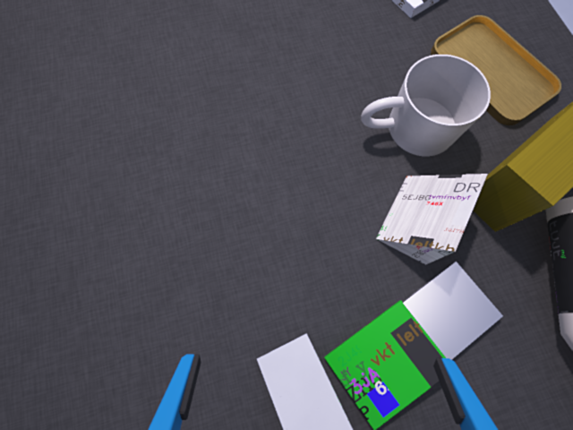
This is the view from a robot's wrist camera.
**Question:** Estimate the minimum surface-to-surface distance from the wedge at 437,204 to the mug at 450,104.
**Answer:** 2.9 centimetres

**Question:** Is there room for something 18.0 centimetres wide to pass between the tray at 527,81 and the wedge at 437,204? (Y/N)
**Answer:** N

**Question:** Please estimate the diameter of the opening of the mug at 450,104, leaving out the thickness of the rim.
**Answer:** 7.8 centimetres

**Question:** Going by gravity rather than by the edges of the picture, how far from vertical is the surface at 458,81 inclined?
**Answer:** 2 deg

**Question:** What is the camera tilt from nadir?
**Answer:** 18 deg

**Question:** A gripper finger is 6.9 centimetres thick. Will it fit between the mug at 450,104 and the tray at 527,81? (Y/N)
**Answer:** N

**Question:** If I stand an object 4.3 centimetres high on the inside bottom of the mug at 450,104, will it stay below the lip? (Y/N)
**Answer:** Y

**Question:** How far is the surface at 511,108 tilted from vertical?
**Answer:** 90 deg

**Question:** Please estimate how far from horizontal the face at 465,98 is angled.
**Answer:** 88 deg

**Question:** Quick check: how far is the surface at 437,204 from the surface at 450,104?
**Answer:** 13.9 centimetres

